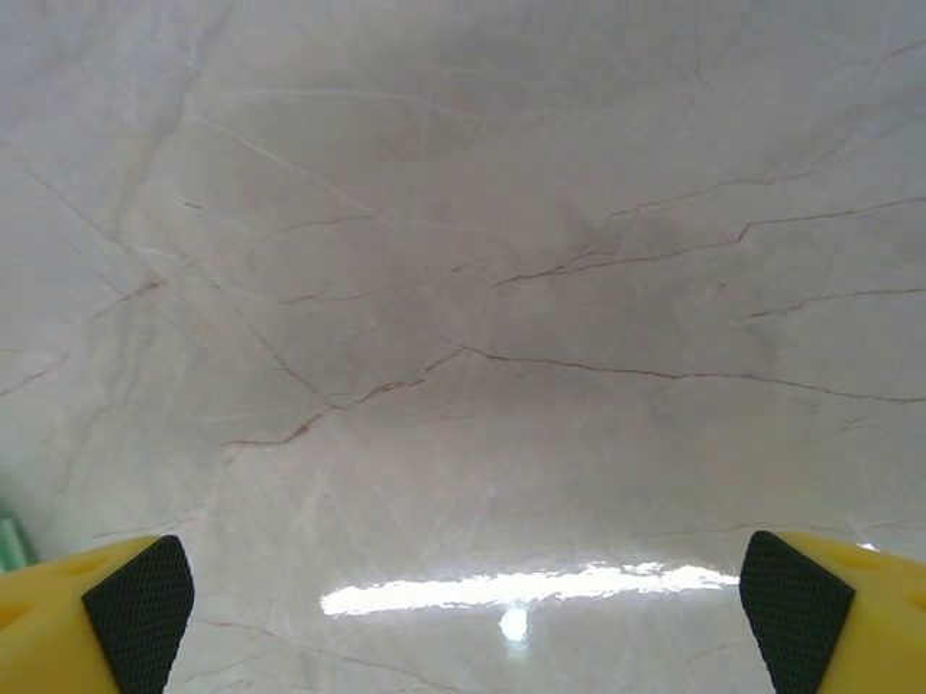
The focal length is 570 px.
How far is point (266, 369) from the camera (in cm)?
13.9
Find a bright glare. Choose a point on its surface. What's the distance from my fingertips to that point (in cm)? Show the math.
Where the fingertips would meet: at (465, 563), depth ≈ 9.3 cm
Bright glare: at (596, 581), depth ≈ 12.4 cm
Forward = object depth − fingertip depth = 12.4 − 9.3 = 3.1 cm
Right of the fingertips ≈ 2.9 cm
Down from the fingertips ≈ 1.6 cm
Distance = √(forward² + right² + down²) = √(3.1² + 2.9² + 1.6²) = 4.5 cm
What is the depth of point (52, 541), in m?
0.163
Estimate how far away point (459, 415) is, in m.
0.128
